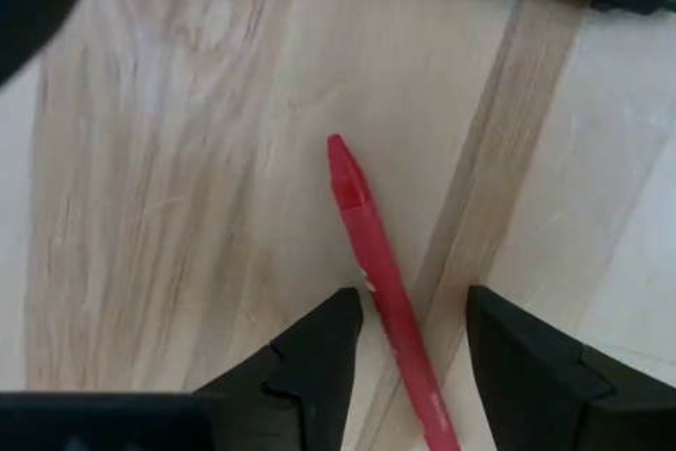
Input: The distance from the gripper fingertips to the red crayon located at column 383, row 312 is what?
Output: about 21 mm
